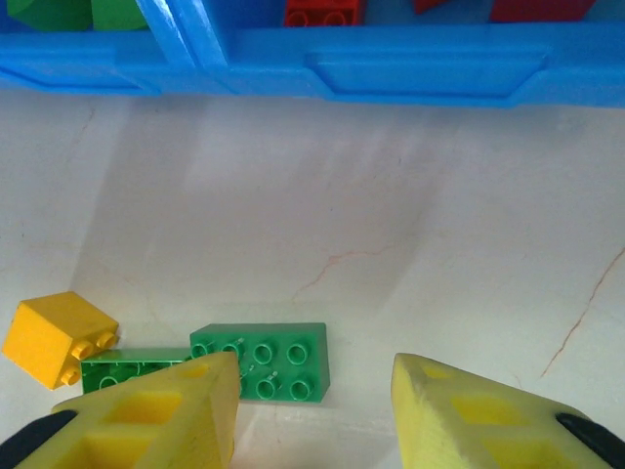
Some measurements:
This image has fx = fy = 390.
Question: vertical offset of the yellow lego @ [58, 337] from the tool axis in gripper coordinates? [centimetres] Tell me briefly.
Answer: Go 6.0 centimetres down.

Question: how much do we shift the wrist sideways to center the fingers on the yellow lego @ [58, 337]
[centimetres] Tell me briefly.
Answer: Approximately 12.9 centimetres to the left.

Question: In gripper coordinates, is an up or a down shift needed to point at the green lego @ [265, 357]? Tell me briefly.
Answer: The gripper should go down.

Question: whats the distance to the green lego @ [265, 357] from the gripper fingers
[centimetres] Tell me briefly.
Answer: The gap is 8.5 centimetres.

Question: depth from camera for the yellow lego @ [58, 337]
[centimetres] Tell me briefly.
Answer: I'd estimate 19.1 centimetres.

